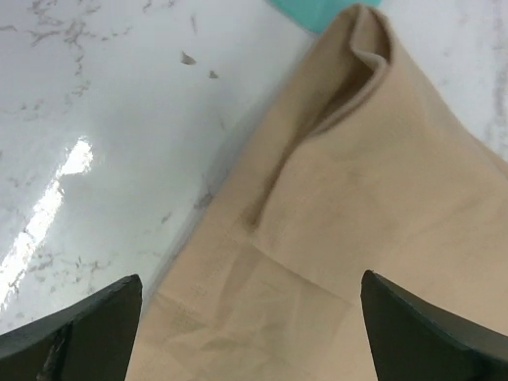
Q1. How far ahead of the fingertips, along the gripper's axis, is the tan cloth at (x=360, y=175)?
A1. Something like 85 mm.

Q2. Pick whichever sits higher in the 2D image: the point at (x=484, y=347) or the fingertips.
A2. In the 2D image, the fingertips appear higher than the point at (x=484, y=347).

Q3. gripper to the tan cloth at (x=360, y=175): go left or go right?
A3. Right, as far as I can tell.

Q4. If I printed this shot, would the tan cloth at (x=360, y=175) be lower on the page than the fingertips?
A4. No.

